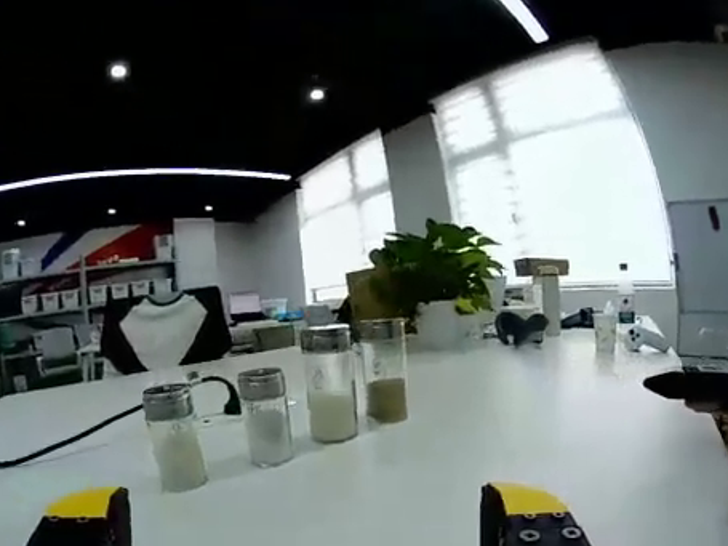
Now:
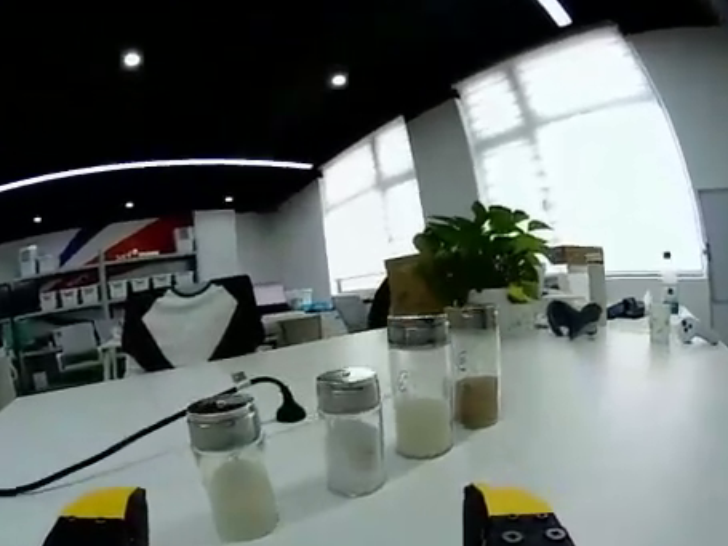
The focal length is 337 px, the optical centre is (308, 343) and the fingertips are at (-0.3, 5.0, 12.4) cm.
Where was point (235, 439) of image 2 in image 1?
[174, 413]
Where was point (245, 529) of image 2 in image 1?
[181, 483]
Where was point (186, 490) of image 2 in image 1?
[142, 461]
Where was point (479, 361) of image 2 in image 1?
[389, 365]
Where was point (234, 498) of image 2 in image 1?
[174, 460]
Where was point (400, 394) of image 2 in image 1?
[315, 391]
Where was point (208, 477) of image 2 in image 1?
[157, 447]
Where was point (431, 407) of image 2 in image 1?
[339, 402]
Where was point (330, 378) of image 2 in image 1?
[250, 374]
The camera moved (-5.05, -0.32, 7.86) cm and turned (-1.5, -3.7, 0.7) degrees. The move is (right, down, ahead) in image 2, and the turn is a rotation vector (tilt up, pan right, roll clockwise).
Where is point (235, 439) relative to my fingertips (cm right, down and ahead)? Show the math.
Match in image 1: (174, 413)
Lens distortion: too large to triangulate
Depth: about 18.2 cm
Right of the camera: about -4.1 cm
Down from the camera: about 5.4 cm
Offset = (right, down, depth) - fingertips = (-4.1, 5.4, 18.2) - (-0.3, 5.0, 12.4) = (-3.8, 0.4, 5.8) cm
Between the fingers? no
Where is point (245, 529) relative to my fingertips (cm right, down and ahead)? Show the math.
Match in image 1: (181, 483)
Lens distortion: large, but it mostly cancels out here
Without the rotation = (181, 483) rotated by (1.5, 3.7, -0.7) degrees = (208, 471)
Shift in y = 471 - 529 = -58 px
Pixels from centre = 471 - 343 = 128 px
Depth = (focal length * move down - pixels from centre * move ahead) / shift = (337 * (-0.32) - 128 * 7.86) / (-58) = (-107.84 - 1006.08) / (-58) = -1113.92 / (-58) = 19.2 cm
Right of the camera: about -4.1 cm
Down from the camera: about 12.0 cm
Offset = (right, down, depth) - fingertips = (-4.1, 12.0, 19.2) - (-0.3, 5.0, 12.4) = (-3.8, 7.0, 6.8) cm
Between the fingers? no
